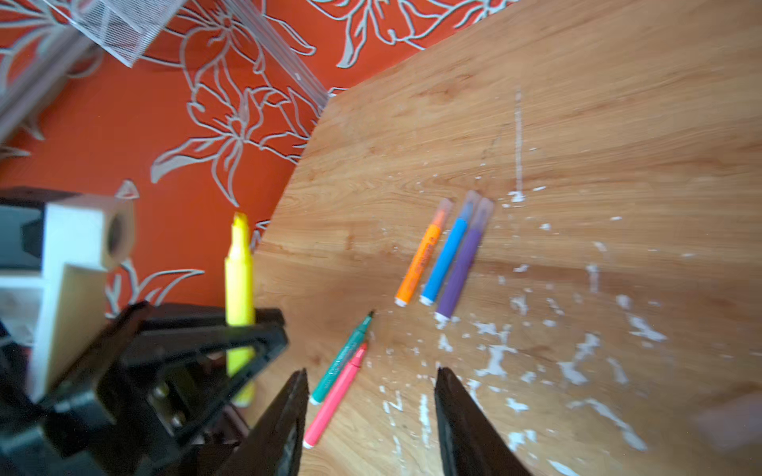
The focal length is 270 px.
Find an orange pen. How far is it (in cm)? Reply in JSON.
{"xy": [432, 235], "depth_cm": 31.8}
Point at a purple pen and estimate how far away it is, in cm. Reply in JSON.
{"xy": [448, 301], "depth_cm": 26.9}
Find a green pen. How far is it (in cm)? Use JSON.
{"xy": [350, 348], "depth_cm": 32.1}
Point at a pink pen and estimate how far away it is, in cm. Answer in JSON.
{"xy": [350, 371], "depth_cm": 30.7}
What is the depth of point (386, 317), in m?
0.321
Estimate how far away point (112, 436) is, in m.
0.130
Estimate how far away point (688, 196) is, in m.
0.201
